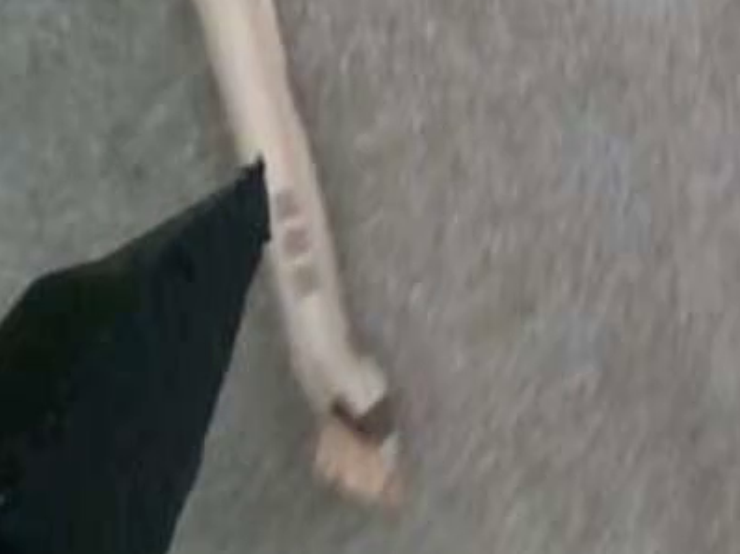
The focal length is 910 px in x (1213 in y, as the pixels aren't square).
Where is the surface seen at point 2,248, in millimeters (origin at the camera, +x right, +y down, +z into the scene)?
(-93, -6, 258)

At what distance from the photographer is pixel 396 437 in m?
0.234

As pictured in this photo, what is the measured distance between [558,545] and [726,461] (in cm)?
4.6

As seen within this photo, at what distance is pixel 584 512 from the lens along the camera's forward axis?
0.224 m

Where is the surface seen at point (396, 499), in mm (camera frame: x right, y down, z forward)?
(8, 42, 233)

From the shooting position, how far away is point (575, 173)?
0.765 feet

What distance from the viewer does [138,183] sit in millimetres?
254

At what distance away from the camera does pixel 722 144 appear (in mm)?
227

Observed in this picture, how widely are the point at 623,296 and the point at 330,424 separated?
0.078 m

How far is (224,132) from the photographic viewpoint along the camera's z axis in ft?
0.826

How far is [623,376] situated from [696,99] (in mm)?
60

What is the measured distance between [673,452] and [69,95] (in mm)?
175

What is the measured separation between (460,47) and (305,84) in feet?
0.138

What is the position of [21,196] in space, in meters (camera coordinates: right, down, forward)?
(-0.089, -0.017, 0.259)

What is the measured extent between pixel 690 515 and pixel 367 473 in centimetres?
8.2

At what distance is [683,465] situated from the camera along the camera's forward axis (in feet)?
0.724

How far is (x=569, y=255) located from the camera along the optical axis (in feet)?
0.759

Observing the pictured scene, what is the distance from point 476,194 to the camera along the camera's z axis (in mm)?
237
